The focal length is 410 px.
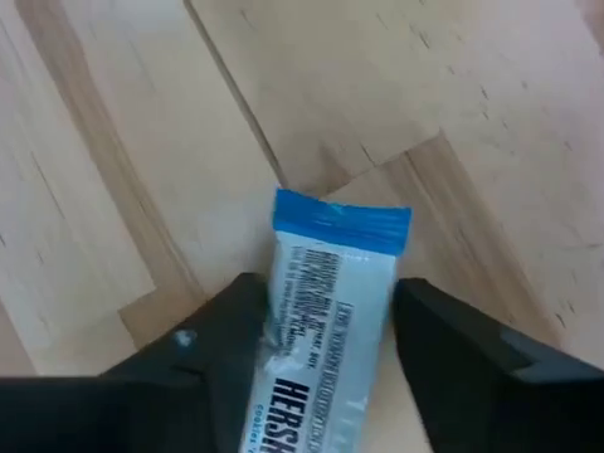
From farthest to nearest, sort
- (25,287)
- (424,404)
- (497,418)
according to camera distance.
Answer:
1. (25,287)
2. (424,404)
3. (497,418)

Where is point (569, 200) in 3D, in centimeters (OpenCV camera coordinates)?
(6.4, -0.6, 9.8)

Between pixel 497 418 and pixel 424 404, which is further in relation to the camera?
pixel 424 404

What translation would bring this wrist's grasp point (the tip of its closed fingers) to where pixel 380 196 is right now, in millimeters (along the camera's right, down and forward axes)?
(10, -25, -8)

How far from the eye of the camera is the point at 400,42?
0.330 feet

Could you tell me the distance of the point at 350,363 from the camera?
90mm

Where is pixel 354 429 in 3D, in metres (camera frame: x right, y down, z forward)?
(0.012, 0.045, 0.091)

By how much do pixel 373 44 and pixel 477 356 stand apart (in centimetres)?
7.5

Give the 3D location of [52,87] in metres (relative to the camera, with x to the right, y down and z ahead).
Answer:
(-0.067, -0.037, 0.107)

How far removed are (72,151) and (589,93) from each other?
0.130 m

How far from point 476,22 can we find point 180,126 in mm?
77

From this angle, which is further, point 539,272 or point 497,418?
point 539,272

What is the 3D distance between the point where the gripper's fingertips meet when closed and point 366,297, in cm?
2.1

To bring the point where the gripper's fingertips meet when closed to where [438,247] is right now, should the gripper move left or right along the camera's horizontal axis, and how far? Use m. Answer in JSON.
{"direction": "right", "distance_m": 0.024}

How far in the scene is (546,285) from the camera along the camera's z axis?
0.323 ft

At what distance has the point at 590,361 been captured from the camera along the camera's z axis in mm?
98

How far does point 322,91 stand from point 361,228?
3.7 cm

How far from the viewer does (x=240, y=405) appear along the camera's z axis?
0.267 ft

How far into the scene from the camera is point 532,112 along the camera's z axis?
0.098 metres

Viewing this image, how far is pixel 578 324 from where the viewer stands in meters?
0.098

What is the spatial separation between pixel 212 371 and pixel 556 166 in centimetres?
9.1

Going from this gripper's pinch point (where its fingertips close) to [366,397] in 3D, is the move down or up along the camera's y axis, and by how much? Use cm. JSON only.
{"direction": "down", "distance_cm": 1.9}

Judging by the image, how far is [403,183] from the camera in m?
0.101

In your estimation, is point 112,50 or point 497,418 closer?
point 497,418

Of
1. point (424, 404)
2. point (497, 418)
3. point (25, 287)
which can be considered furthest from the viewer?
point (25, 287)

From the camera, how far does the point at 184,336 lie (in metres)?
0.068

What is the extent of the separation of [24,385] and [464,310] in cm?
7.5
